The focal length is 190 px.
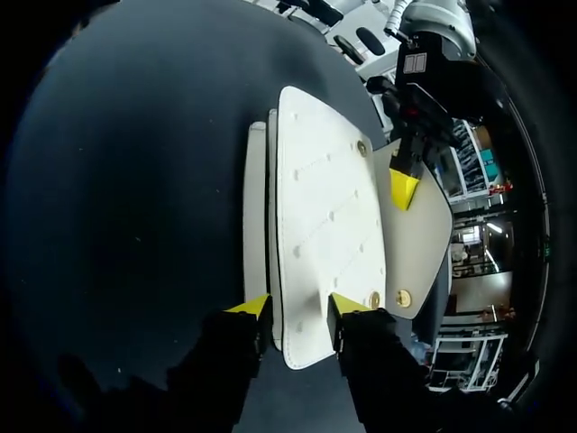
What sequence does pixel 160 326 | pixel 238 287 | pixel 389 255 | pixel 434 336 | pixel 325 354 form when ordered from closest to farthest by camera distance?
pixel 160 326 < pixel 325 354 < pixel 238 287 < pixel 389 255 < pixel 434 336

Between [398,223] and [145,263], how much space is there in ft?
0.724

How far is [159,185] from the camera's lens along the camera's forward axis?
0.107 meters

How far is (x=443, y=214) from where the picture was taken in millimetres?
130

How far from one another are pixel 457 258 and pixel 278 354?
18.728ft

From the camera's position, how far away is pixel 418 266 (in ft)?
0.496

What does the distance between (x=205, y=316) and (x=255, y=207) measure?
90mm

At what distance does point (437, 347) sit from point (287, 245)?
3.614m

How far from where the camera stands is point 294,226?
10.9cm

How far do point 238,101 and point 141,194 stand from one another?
5.21 inches

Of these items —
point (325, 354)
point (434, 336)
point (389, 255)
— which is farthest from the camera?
point (434, 336)

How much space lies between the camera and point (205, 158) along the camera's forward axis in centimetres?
13.4

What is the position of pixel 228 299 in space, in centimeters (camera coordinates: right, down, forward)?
(-5.3, 5.6, 12.9)

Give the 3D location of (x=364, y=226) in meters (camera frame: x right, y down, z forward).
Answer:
(0.057, 0.002, 0.159)

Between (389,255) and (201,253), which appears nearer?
(201,253)

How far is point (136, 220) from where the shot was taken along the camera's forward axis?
0.306 ft

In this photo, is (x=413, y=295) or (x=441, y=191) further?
(x=413, y=295)

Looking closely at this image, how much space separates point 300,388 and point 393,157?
0.257 metres

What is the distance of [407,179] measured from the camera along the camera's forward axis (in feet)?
0.492

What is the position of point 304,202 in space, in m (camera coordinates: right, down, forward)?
(0.003, -0.013, 0.116)

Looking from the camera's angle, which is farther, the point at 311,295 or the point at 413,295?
the point at 413,295

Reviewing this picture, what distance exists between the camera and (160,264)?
0.332 feet

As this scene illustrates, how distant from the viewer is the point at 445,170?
128.80 inches
